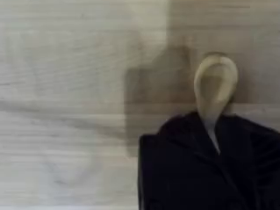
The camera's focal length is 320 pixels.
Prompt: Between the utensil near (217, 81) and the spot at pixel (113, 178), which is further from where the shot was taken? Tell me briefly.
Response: The spot at pixel (113, 178), by depth.

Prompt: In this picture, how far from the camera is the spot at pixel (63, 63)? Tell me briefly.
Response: I'd say 0.184 m.

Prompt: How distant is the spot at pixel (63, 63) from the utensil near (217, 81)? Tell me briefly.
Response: 0.094 m

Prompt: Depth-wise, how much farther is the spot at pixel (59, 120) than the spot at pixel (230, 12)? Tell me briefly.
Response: Something like 0.030 m.

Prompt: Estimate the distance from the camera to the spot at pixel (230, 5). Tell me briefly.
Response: About 0.172 m from the camera.

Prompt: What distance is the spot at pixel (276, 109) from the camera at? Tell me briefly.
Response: Roughly 0.208 m from the viewpoint.

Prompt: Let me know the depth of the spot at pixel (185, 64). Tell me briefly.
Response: About 0.189 m.

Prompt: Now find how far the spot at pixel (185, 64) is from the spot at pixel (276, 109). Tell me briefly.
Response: Around 0.069 m.

